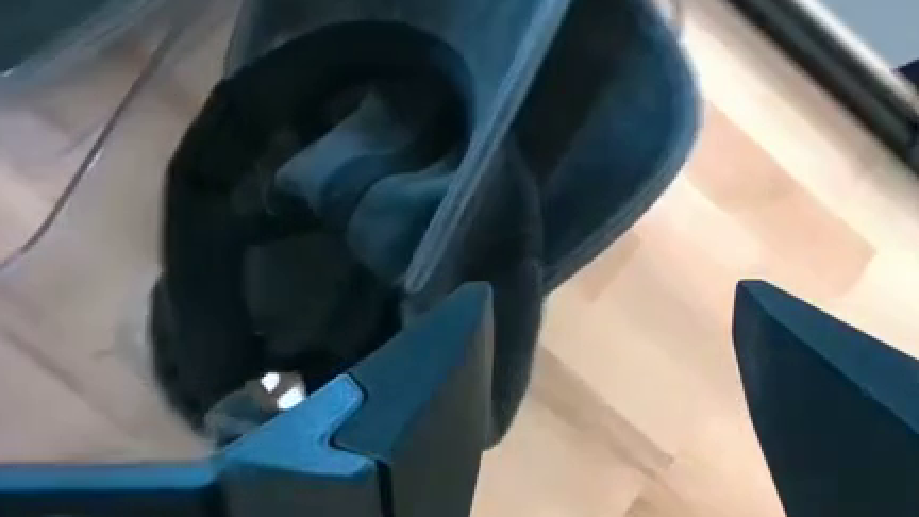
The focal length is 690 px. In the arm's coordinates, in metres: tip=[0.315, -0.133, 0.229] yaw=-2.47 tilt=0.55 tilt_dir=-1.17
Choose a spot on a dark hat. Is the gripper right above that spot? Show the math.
Dark hat: pixel (396, 186)
Spot straight below the gripper: (537, 325)
Error right in the image ≈ -0.048 m
Error up in the image ≈ 0.050 m
Image right, in the arm's axes = (cos(yaw), sin(yaw)) = (cos(-2.47), sin(-2.47)) = (-0.783, -0.622)
Image up, in the arm's axes = (-sin(yaw), cos(yaw)) = (0.622, -0.783)
Move = error right × image right + error up × image up = -0.048 × (-0.783, -0.622) + 0.050 × (0.622, -0.783) = (0.069, -0.009) m
Goal = tip + move = (0.315, -0.133) + (0.069, -0.009) = (0.384, -0.142) m
Distance to move = √(0.069² + (-0.009)²) = 0.070 m
Lined up (within 0.02 m)? 0.070 ≥ 0.02, so no
